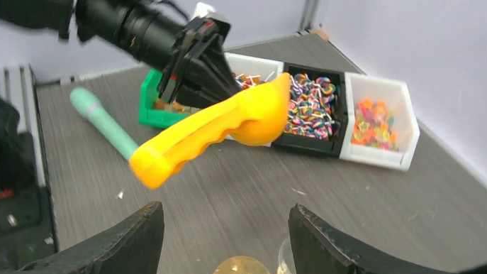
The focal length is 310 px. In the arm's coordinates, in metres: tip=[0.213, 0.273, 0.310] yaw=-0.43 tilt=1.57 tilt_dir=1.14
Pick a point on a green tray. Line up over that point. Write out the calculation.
Green tray: pixel (159, 118)
Going straight down, the gripper lands: below the picture
Gap right in the picture ≈ -0.098 m
Gap up in the picture ≈ 0.342 m
Picture right, in the arm's axes = (cos(yaw), sin(yaw)) = (cos(-0.43), sin(-0.43)) = (0.909, -0.417)
Picture up, in the arm's axes = (-sin(yaw), cos(yaw)) = (0.417, 0.909)
Move = gap right × picture right + gap up × picture up = -0.098 × (0.909, -0.417) + 0.342 × (0.417, 0.909) = (0.054, 0.352) m
Target = tip + move = (0.213, 0.273) + (0.054, 0.352) = (0.267, 0.625) m
Length of the move = √(0.054² + 0.352²) = 0.356 m
Lined up before the move (within 0.02 m)? 0.356 ≥ 0.02, so no
